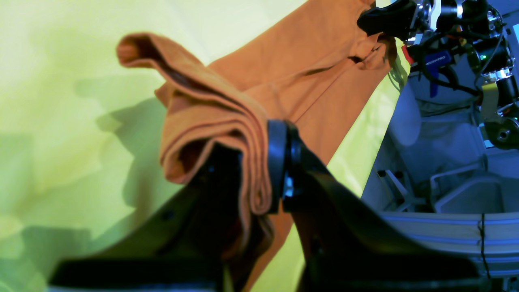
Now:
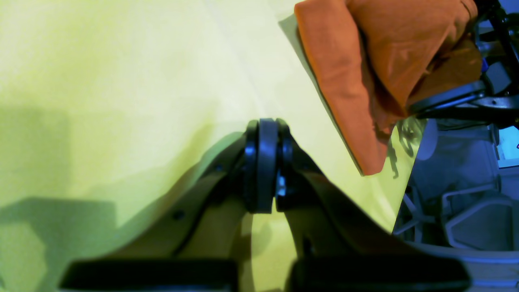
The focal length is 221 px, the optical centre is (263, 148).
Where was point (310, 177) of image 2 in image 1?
on the gripper
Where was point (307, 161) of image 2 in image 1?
on the gripper
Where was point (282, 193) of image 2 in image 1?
on the gripper
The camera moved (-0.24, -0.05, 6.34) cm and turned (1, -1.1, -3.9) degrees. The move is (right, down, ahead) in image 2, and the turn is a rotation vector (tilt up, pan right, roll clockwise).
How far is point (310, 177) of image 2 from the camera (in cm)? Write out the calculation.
In image 1: it moves with the camera, so can't triangulate
Depth ≈ 8.2 cm
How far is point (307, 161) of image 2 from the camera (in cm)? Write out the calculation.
In image 1: it moves with the camera, so can't triangulate
Depth ≈ 9.2 cm
